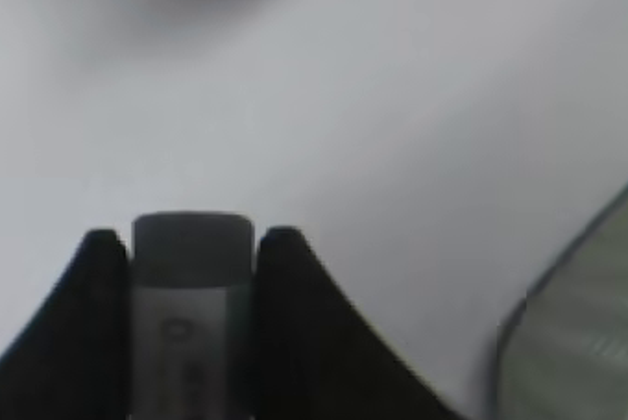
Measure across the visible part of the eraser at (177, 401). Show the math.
Real size ≈ 1.4 cm
Opposite edges: (132, 401), (246, 403)
Apparent size = √((246 − 132)² + (403 − 401)²) = 114 px
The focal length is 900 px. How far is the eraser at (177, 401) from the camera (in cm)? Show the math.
Distance from the camera = focal length × real size / apparent size = 900 × 1.4 / 114 = 11.1 cm
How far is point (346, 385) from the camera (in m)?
0.082
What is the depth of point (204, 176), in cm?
23.3
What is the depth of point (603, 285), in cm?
20.7
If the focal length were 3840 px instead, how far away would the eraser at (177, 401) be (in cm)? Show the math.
Distance from the camera = focal length × real size / apparent size = 3840 × 1.4 / 114 = 47.2 cm
